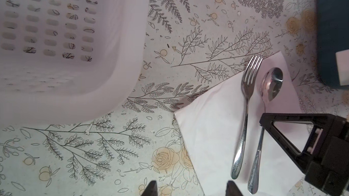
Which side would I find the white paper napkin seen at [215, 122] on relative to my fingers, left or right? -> That's right.
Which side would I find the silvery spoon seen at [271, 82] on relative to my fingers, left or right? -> That's right.
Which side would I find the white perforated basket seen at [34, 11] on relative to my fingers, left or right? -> That's left.
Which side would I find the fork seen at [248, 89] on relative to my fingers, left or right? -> That's right.
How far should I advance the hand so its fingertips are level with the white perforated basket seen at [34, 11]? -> Roughly 0.123 m.
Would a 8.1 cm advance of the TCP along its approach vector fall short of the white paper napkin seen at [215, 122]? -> yes
